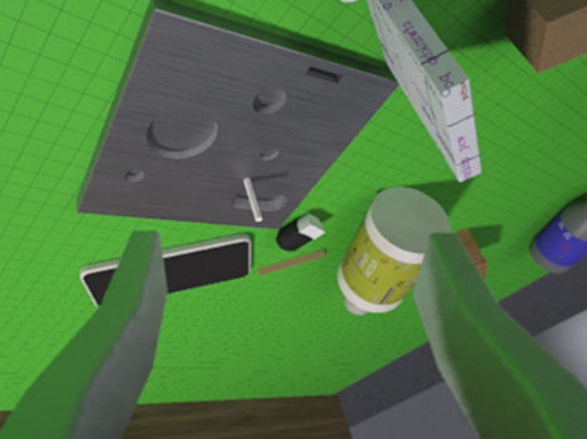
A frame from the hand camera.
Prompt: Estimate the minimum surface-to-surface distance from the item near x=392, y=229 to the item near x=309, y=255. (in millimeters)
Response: 17 millimetres

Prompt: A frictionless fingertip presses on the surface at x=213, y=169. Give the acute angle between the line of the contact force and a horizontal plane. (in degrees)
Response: 90°

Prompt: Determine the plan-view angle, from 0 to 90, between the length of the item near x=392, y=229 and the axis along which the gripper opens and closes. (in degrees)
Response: 83°

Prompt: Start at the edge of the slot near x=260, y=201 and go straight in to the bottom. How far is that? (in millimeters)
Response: 11 millimetres

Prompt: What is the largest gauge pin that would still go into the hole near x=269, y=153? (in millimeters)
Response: 13 millimetres

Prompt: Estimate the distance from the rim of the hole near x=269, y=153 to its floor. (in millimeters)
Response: 3 millimetres

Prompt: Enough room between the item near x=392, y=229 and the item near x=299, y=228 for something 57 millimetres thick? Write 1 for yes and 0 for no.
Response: 0

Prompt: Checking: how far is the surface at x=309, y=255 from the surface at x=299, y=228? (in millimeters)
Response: 75 millimetres

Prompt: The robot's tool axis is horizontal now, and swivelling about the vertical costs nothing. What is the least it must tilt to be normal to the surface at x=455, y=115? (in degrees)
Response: 90°

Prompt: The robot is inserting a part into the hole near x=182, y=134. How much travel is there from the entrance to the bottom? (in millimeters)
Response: 6 millimetres

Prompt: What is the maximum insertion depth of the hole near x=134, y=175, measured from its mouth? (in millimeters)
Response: 5 millimetres

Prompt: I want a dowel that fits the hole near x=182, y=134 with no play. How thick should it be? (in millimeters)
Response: 44 millimetres

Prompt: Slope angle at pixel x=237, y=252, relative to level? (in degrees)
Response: 0°

